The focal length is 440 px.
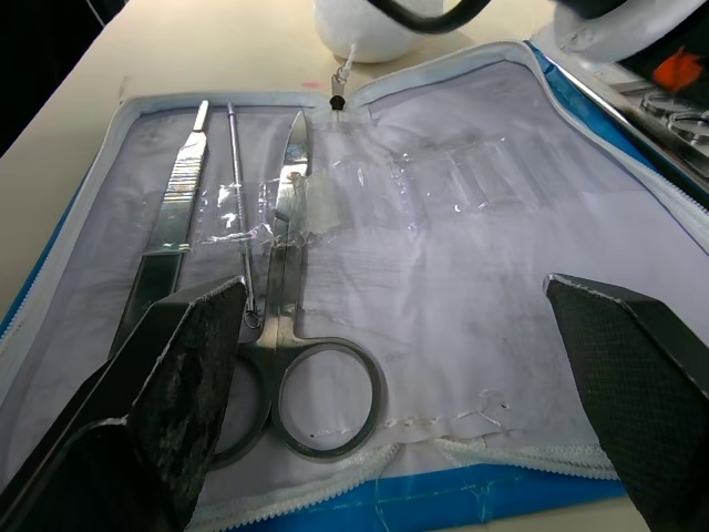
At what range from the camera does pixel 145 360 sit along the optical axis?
0.199 feet

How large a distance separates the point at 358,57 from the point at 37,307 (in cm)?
17.0

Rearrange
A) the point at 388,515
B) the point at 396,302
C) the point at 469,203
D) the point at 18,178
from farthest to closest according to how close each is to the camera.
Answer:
the point at 18,178, the point at 469,203, the point at 396,302, the point at 388,515

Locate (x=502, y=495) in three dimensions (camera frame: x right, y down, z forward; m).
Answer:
(0.026, 0.042, 0.076)

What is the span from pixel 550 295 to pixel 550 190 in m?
0.05

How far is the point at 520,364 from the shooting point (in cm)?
9.2

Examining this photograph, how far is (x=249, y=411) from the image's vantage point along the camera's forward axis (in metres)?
0.09

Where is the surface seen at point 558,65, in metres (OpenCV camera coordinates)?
(0.092, -0.088, 0.193)

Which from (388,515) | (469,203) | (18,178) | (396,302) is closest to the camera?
(388,515)

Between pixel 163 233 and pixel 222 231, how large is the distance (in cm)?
1.6

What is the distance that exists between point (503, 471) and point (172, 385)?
6.0 centimetres

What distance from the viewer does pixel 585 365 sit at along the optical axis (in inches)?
3.41

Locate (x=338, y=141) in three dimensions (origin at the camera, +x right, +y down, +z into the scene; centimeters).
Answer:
(-0.5, -4.1, 14.9)

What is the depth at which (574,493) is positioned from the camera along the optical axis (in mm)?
76

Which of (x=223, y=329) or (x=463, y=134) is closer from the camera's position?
(x=223, y=329)

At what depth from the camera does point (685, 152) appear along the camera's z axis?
14.6 centimetres

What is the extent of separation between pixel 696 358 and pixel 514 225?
0.208 ft

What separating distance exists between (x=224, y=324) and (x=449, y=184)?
0.08m

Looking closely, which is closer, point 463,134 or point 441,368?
point 441,368

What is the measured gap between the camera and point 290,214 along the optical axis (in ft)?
0.41

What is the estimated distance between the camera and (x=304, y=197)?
0.424 ft

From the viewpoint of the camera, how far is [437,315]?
10.1 centimetres

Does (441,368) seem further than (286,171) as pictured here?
No
